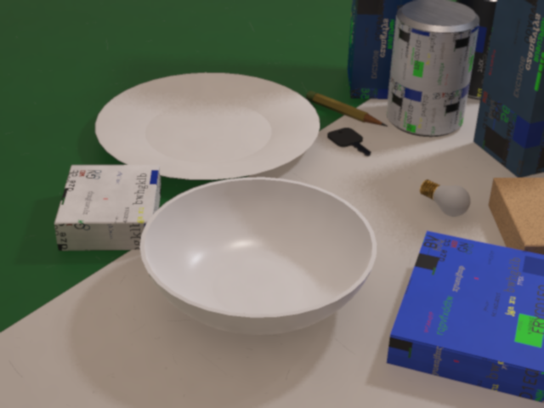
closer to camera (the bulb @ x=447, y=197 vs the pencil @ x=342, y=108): bulb
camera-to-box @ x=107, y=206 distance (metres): 0.66
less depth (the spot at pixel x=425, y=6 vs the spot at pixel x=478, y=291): spot at pixel x=478, y=291
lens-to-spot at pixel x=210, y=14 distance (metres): 1.06
